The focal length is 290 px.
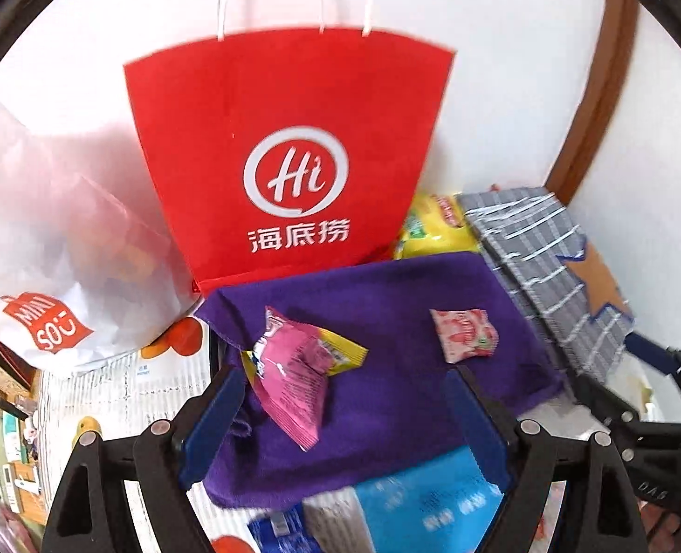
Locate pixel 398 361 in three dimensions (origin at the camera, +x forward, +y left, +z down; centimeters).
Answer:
(27.8, -5.9, 8.6)

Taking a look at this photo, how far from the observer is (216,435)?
77mm

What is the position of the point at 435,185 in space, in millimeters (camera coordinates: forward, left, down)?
(427, -151, -147)

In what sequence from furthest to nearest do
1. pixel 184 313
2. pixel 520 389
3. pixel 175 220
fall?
pixel 184 313
pixel 520 389
pixel 175 220

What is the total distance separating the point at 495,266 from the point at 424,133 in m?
0.225

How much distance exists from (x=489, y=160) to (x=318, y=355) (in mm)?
428

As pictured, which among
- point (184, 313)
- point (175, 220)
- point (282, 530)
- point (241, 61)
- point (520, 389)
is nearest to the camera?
point (241, 61)

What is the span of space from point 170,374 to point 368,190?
0.890 feet

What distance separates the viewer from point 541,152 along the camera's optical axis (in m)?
0.434

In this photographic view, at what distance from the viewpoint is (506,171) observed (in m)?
0.450

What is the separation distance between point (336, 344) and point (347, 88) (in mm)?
204

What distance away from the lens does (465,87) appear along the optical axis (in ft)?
0.988

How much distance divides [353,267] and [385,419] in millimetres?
164

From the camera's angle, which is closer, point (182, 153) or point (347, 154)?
point (182, 153)

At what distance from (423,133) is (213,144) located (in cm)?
16.5

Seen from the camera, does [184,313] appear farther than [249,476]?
Yes

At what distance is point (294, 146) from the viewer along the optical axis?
19.8 centimetres

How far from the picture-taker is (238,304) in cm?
29.2

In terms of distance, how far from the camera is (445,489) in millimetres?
149

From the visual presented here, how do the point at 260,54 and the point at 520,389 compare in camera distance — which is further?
the point at 520,389

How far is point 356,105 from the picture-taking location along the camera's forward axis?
0.183 metres

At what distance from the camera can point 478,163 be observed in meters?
0.418

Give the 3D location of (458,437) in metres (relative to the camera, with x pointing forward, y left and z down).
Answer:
(0.202, -0.101, 0.137)
